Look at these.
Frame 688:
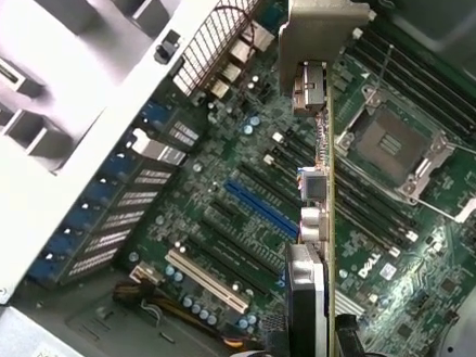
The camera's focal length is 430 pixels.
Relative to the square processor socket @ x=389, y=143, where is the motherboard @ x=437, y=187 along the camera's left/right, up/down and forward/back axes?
5cm right / 4cm down / 0cm forward.
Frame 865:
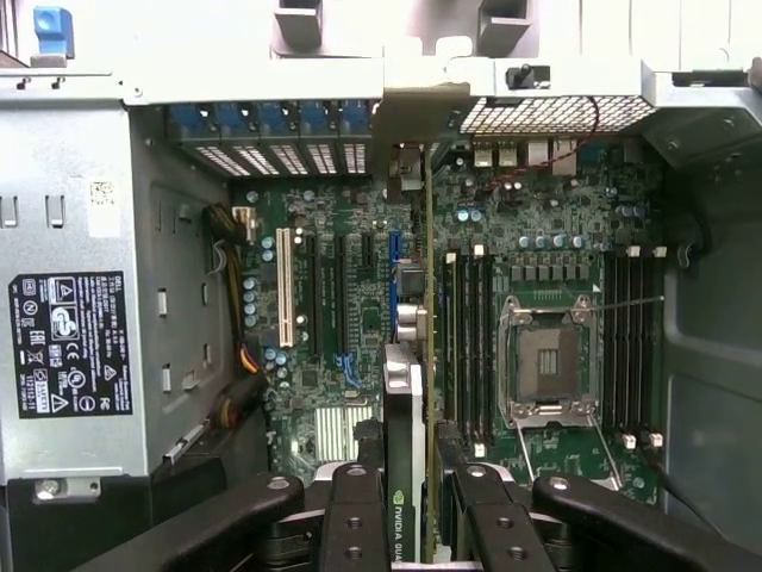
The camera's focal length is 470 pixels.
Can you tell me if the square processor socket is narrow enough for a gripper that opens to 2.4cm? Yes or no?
No.
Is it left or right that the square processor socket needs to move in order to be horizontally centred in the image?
Left.
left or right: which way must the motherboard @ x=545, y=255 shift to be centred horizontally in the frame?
Left.
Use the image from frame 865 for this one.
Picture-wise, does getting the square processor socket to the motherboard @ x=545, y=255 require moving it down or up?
Up.
